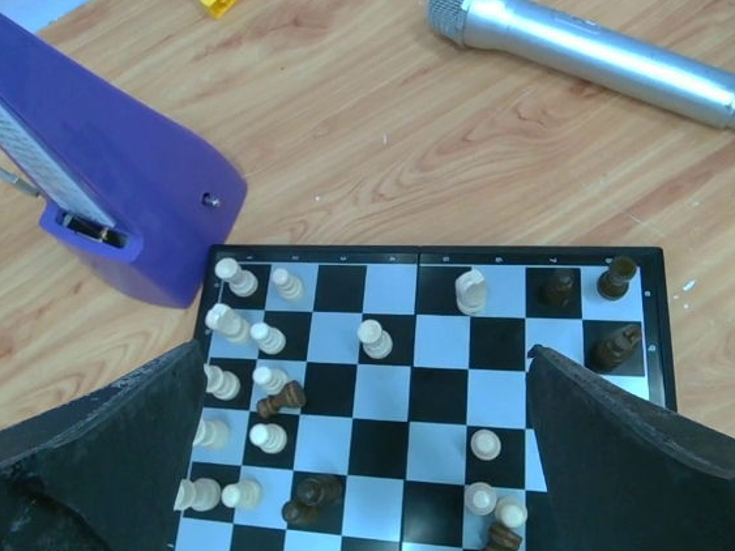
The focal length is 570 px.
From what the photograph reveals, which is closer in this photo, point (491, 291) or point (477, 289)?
point (477, 289)

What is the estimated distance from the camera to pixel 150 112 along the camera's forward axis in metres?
0.319

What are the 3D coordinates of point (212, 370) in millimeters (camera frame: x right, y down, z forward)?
(-87, 53, 316)

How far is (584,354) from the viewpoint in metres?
0.312

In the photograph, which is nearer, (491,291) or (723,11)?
(491,291)

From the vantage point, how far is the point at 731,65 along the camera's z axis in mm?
377

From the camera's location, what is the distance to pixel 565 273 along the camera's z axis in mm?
312

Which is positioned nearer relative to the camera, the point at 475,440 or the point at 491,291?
the point at 475,440

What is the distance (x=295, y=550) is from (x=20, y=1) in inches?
20.28

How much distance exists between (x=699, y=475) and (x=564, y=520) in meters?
0.054

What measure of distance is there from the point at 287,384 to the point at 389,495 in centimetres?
8.4

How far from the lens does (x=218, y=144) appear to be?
1.420 ft

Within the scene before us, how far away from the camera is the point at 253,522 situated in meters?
0.311

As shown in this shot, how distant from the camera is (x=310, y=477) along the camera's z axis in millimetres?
315

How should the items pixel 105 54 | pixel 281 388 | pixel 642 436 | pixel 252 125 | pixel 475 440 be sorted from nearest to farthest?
pixel 642 436 → pixel 475 440 → pixel 281 388 → pixel 252 125 → pixel 105 54

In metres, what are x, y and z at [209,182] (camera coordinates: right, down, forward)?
(-0.103, -0.061, 0.372)

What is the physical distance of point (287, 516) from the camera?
0.283 m

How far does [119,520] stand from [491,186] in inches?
12.78

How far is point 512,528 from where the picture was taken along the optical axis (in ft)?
0.918

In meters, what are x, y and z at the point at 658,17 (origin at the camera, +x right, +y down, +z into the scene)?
(0.207, -0.183, 0.401)

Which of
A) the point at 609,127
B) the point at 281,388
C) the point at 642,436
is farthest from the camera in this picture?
the point at 609,127

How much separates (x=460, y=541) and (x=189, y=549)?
151 mm

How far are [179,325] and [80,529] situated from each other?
312 millimetres
